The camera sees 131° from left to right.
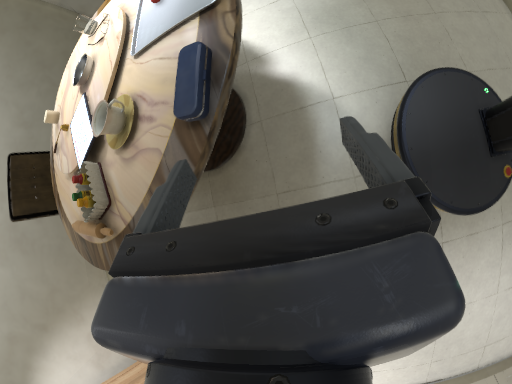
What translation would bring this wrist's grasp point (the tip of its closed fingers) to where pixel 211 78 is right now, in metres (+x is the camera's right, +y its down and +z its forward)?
(-0.090, -0.189, 0.234)

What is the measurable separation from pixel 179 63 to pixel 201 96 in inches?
3.87

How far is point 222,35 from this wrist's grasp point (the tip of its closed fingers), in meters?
0.369

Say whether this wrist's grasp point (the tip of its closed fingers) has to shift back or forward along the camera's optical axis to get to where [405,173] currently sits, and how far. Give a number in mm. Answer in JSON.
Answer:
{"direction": "back", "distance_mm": 74}

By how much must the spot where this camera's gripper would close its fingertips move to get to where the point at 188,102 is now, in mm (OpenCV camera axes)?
(-124, -129, 209)

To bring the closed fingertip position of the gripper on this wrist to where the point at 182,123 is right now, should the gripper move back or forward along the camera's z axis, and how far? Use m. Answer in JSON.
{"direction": "forward", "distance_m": 0.268}

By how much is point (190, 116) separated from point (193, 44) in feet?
0.497

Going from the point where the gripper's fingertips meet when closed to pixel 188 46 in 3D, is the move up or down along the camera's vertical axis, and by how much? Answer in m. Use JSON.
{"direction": "up", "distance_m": 0.255}

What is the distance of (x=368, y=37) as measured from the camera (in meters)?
0.878

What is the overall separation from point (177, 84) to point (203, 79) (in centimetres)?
5.5

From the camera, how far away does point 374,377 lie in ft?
3.016

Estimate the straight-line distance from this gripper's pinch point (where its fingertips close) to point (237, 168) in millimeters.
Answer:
1095

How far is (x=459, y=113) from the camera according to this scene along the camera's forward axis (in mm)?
551

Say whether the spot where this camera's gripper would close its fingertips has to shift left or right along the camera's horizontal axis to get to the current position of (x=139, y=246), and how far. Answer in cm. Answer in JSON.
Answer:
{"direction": "left", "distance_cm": 4.9}

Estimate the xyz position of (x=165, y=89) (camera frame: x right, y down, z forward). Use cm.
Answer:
(-20.4, -23.1, 44.2)

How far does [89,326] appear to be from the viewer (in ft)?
4.970

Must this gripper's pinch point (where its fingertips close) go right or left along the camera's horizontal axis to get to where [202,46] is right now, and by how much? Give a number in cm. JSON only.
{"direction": "left", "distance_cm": 10.5}

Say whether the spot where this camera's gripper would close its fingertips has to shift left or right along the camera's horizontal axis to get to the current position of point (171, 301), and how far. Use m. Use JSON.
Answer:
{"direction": "left", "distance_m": 0.028}

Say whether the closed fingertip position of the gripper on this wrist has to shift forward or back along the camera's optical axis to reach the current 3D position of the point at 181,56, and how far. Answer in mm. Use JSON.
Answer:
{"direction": "forward", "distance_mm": 216}

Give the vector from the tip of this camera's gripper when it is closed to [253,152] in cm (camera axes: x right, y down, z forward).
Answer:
(-1.8, -18.3, 103.9)
